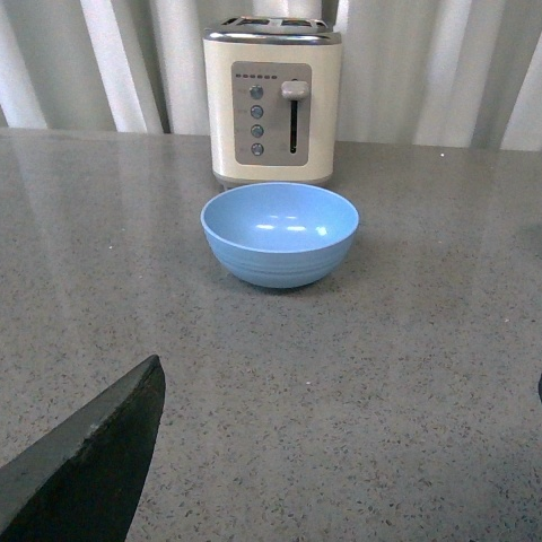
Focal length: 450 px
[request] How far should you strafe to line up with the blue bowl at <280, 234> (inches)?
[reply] 1.3 in left
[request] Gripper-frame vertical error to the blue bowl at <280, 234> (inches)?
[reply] 4.9 in down
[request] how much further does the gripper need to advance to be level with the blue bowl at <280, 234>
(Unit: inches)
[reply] 13.7 in
